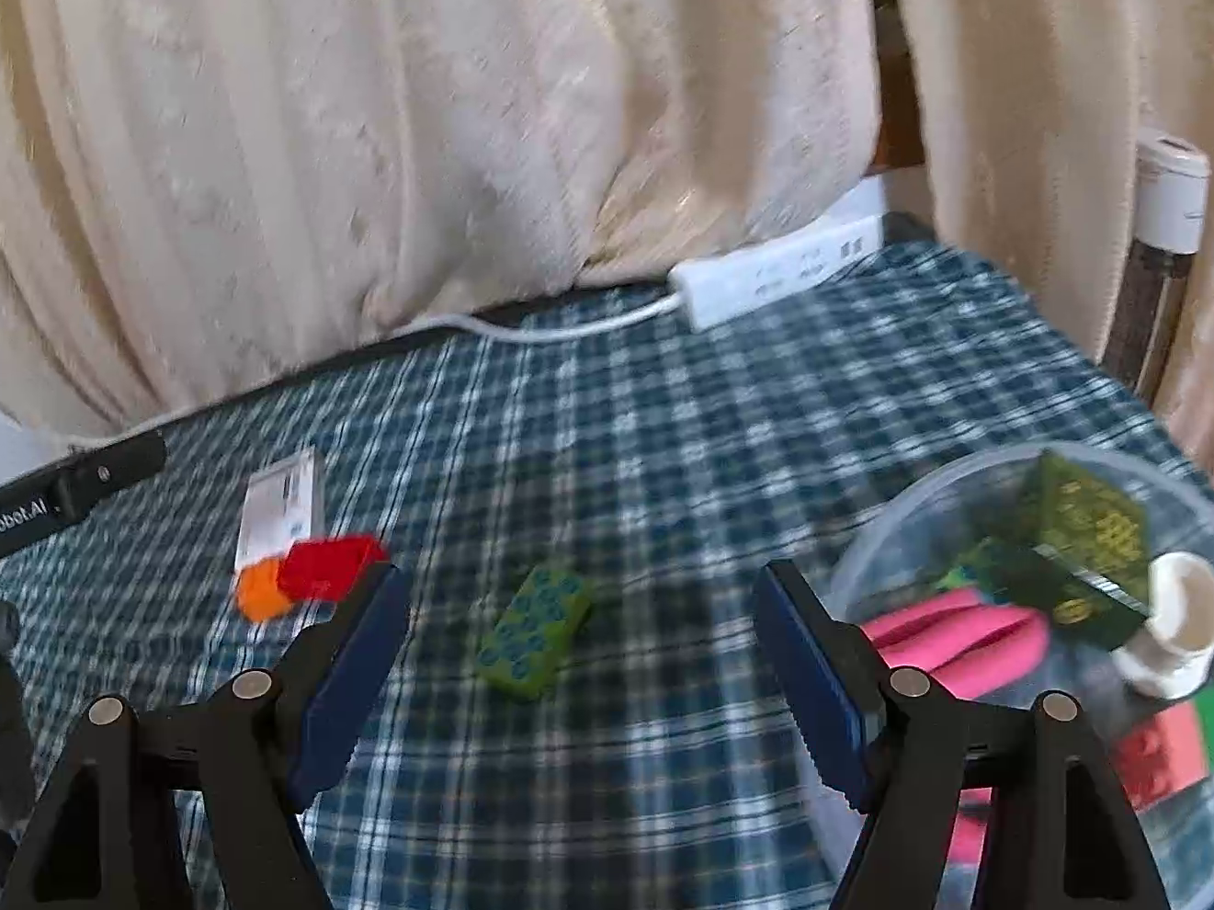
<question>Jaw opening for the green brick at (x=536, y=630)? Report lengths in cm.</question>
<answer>about 3.5 cm</answer>
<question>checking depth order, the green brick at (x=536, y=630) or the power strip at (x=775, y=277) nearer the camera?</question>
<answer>the green brick</answer>
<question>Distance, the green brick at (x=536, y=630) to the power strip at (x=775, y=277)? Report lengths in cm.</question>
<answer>about 30.8 cm</answer>
